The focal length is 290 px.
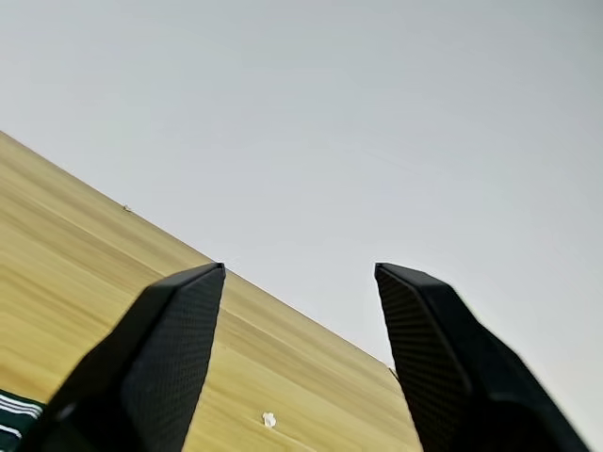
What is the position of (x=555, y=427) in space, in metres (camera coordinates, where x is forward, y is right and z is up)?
(0.044, 0.040, -0.029)

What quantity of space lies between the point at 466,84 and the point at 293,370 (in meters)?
0.591

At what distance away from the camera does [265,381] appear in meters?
0.385

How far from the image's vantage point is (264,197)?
576 mm

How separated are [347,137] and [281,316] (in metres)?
0.382

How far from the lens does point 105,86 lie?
20.52 inches

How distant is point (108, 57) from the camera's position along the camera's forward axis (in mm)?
510

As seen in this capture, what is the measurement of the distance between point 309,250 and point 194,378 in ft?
1.740

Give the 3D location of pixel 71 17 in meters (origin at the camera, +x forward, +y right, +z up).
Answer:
(0.493, -0.407, 0.399)

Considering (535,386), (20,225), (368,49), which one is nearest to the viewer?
(535,386)

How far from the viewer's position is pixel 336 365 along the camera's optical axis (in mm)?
554

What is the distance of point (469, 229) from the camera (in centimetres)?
60.0

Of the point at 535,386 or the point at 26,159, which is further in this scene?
the point at 26,159

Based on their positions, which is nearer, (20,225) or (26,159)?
(20,225)

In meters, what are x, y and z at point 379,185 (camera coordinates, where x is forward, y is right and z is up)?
(0.573, 0.156, 0.115)

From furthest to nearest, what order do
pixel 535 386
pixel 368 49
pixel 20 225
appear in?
pixel 368 49
pixel 20 225
pixel 535 386

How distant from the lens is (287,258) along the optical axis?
2.008 ft

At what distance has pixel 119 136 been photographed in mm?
543

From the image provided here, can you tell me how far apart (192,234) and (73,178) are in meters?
0.254

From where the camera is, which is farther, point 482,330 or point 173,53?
point 173,53

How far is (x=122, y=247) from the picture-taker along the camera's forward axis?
476mm

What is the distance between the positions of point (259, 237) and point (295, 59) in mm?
335

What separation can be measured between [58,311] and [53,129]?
43.9cm
